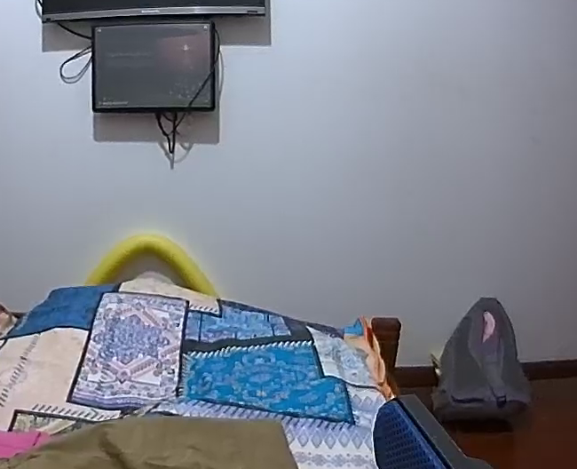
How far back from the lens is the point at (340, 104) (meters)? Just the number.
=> 1.79
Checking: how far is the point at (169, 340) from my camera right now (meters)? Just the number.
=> 0.93
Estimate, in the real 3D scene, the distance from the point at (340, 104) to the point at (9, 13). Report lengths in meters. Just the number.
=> 1.17
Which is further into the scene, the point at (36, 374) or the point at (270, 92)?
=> point at (270, 92)
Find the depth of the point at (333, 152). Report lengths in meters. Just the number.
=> 1.81
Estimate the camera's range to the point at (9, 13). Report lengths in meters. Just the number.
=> 1.60
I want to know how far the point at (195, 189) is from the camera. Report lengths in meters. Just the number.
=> 1.79
